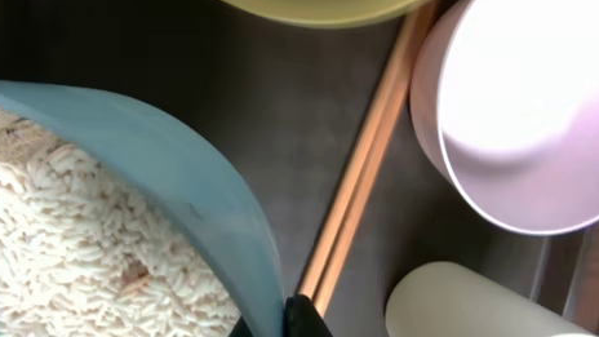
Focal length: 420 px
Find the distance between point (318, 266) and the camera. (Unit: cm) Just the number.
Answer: 21.7
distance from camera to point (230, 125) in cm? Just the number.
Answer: 19.3
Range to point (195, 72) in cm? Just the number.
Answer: 18.4
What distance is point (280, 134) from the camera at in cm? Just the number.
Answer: 20.0
